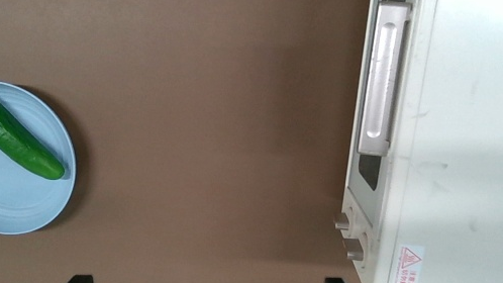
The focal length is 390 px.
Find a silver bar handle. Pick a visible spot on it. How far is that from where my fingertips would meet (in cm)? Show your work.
Where the fingertips would meet: pixel (216, 277), depth ≈ 15.5 cm
Silver bar handle: pixel (392, 17), depth ≈ 32.6 cm
Forward = object depth − fingertip depth = 32.6 − 15.5 = 17.1 cm
Right of the fingertips ≈ 13.7 cm
Down from the fingertips ≈ -16.0 cm
Distance = √(forward² + right² + down²) = √(17.1² + 13.7² + (-16.0)²) = 27.1 cm
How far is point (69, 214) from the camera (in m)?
0.588
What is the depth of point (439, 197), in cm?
34.0
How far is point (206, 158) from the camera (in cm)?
55.8
